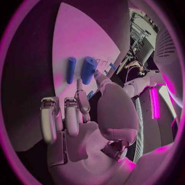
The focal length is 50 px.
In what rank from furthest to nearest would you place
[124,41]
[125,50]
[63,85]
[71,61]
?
[125,50], [124,41], [63,85], [71,61]

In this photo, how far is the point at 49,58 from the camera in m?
0.062

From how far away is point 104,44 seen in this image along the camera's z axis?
0.132 m

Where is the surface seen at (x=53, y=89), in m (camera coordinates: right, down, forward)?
(-0.092, -0.006, 0.107)

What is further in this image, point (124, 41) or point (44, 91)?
point (124, 41)

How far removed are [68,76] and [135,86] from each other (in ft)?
1.507

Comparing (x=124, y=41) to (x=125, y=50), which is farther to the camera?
(x=125, y=50)

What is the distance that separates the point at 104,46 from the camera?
134mm

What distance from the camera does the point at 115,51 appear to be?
215mm

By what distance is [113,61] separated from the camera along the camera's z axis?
0.308m

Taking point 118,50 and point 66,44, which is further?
point 118,50

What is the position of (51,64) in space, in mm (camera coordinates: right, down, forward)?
(-69, -39, 71)

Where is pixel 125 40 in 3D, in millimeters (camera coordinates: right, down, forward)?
(198, -243, 204)

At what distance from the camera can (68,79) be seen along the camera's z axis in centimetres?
10.7

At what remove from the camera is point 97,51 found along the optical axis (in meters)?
0.134

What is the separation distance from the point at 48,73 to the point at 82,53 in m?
0.079

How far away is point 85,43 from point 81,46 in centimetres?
1.0

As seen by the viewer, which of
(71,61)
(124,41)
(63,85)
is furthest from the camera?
(124,41)

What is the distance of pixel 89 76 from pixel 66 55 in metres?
0.073

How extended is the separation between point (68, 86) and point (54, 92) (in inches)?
1.65

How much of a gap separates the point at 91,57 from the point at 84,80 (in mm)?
54

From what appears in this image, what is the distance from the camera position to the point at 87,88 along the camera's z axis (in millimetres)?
273

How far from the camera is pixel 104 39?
115mm
